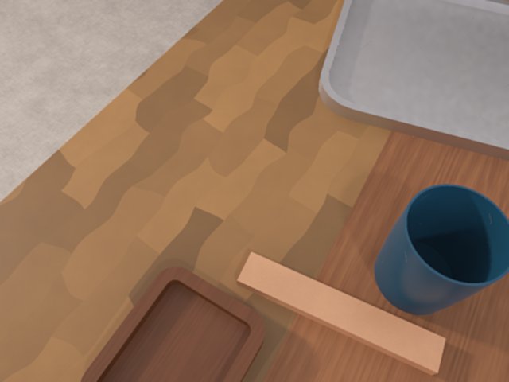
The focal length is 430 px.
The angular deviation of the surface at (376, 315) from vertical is 90°.
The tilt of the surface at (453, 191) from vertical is 1°.
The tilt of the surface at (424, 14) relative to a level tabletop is 0°.
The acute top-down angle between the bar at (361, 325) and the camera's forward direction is 69°.
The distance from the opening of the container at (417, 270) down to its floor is 7 cm.
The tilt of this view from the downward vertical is 30°.
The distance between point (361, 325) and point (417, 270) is 6 cm.
